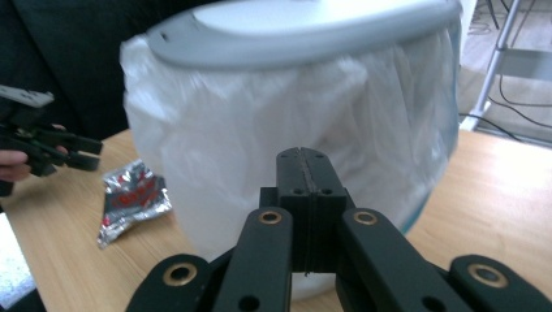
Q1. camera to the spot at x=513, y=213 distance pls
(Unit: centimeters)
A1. about 33.9 cm

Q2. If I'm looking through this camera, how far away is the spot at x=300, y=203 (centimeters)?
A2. about 7.9 cm

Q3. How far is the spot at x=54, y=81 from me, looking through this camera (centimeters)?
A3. about 109.1 cm

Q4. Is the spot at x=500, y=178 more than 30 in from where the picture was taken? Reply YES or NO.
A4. NO

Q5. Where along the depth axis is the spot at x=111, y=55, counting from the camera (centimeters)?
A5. about 120.1 cm

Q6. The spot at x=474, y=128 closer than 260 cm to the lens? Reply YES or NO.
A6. YES

